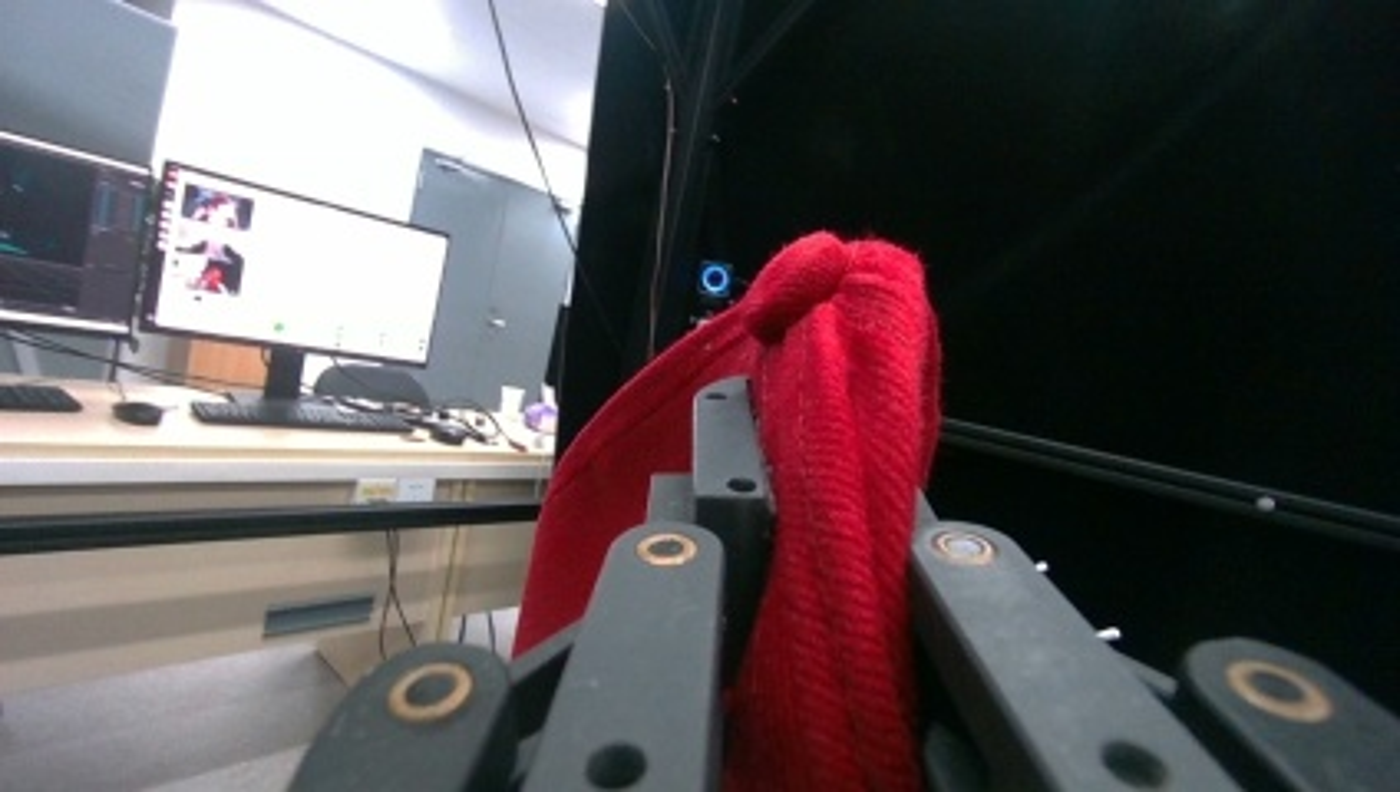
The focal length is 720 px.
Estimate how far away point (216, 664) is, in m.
1.828
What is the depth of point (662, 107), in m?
1.524
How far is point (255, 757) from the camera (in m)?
1.529
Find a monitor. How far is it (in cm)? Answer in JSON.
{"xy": [288, 262], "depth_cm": 161.3}
